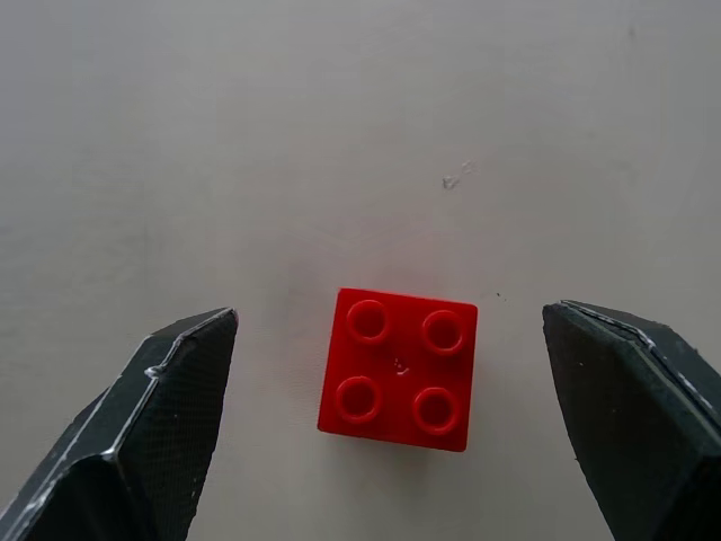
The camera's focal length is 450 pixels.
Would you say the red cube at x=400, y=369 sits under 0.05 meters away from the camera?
No
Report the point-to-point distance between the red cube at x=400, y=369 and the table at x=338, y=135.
About 0.079 meters
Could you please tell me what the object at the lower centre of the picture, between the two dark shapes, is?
A red toy building brick
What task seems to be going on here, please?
Picking up a toy brick
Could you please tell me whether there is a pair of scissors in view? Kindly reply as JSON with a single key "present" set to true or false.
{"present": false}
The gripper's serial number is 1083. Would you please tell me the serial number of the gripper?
1083
